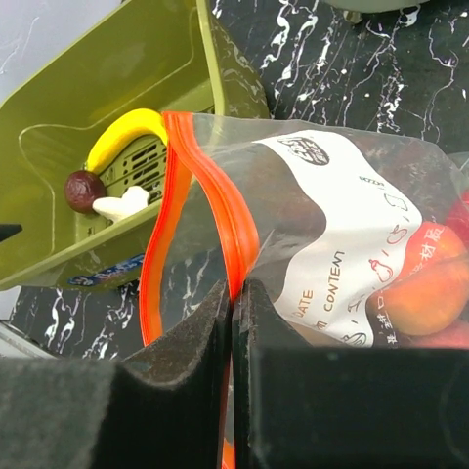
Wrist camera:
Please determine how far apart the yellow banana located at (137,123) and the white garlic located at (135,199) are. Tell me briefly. 4.4 inches
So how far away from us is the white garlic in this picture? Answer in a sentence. I'd estimate 22.4 inches.
